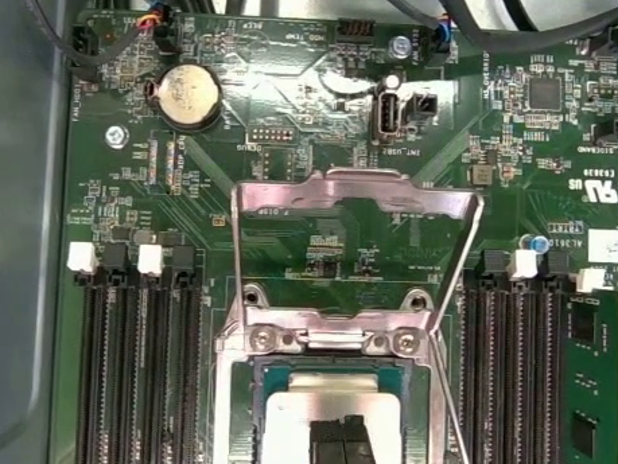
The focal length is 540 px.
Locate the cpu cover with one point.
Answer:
(353, 182)

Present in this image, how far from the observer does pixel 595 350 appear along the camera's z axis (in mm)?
160

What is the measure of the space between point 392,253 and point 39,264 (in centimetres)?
11.3

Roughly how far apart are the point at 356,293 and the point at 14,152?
0.365 feet

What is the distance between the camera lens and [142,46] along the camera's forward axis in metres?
0.18

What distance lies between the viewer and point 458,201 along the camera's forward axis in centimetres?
12.8

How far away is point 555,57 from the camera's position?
0.614 ft

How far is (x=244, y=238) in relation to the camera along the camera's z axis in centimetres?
17.8

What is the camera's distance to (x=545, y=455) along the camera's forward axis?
0.18 meters

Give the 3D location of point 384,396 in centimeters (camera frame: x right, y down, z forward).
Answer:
(2.4, 5.2, 17.0)

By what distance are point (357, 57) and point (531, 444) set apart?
142mm

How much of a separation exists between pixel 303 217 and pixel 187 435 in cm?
8.0

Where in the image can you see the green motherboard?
(528, 164)

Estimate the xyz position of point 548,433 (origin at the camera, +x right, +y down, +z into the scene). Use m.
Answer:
(0.079, 0.067, 0.176)

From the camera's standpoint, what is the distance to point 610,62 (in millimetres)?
188

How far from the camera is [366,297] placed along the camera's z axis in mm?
179
